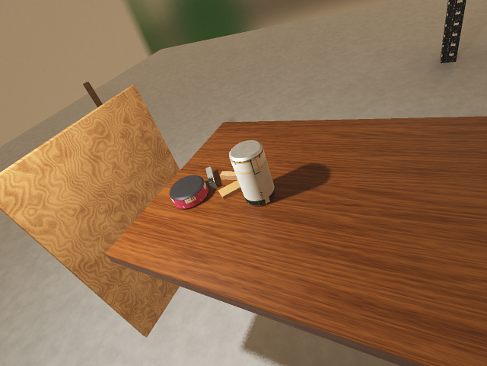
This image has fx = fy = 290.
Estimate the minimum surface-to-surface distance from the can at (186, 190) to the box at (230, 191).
About 0.028 m
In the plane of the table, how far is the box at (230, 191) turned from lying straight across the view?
About 25 deg
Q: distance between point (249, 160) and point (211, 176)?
About 0.190 m
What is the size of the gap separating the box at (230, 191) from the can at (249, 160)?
About 0.017 m
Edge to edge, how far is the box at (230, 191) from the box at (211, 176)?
About 0.021 m
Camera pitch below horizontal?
About 37 deg
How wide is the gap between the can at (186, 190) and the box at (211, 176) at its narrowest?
About 0.008 m
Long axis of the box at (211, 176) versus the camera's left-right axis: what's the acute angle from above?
About 76 deg
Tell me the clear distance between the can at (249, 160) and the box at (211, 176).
About 0.084 m
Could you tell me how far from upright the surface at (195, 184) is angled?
About 89 deg
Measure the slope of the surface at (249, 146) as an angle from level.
About 0 deg
